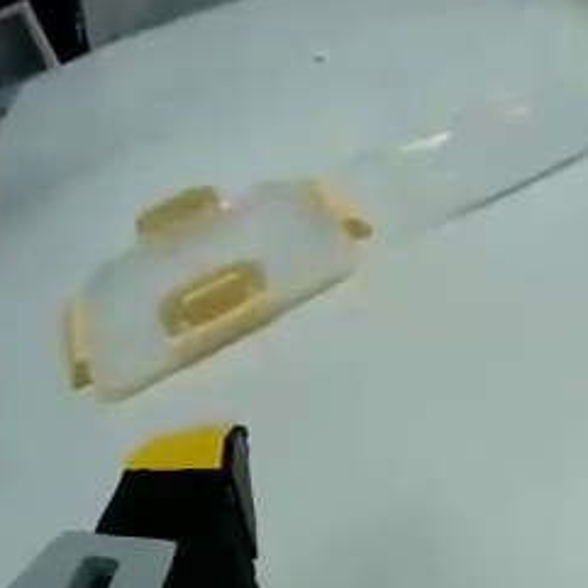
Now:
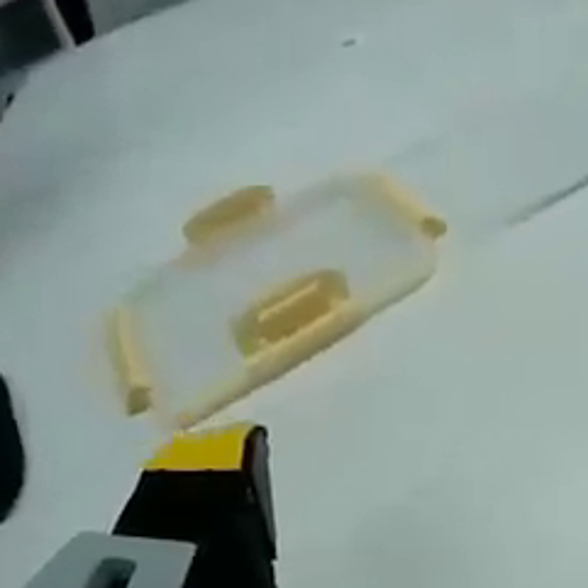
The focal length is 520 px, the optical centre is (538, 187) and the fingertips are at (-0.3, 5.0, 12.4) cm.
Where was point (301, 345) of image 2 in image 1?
[223, 329]
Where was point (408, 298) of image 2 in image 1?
[328, 292]
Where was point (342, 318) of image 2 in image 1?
[260, 307]
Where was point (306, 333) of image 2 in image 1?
[225, 319]
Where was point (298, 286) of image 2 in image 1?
[218, 275]
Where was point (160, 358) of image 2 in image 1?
[101, 337]
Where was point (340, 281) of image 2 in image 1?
[258, 273]
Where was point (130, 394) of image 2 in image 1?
[74, 368]
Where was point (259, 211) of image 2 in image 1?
[204, 209]
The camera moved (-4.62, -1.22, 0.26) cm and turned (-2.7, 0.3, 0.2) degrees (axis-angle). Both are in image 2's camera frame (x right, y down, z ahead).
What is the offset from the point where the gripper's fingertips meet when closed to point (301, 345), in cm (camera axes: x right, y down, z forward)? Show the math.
Match in image 1: (223, 329)
Lens distortion: too large to triangulate
Estimated depth ~ 21.0 cm
Right of the camera ~ -10.7 cm
Down from the camera ~ 7.1 cm
Offset = (right, down, depth) - fingertips = (-10.7, 7.1, 21.0) - (-0.3, 5.0, 12.4) = (-10.4, 2.1, 8.6) cm
If I closed now, would that point be between the fingertips? no
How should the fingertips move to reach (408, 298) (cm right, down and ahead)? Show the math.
Match in image 1: (328, 292)
Lens distortion: too large to triangulate
Estimated depth ~ 24.8 cm
Right of the camera ~ -6.4 cm
Down from the camera ~ 5.5 cm
Offset = (right, down, depth) - fingertips = (-6.4, 5.5, 24.8) - (-0.3, 5.0, 12.4) = (-6.1, 0.5, 12.4) cm
If I closed now, would that point be between the fingertips? no
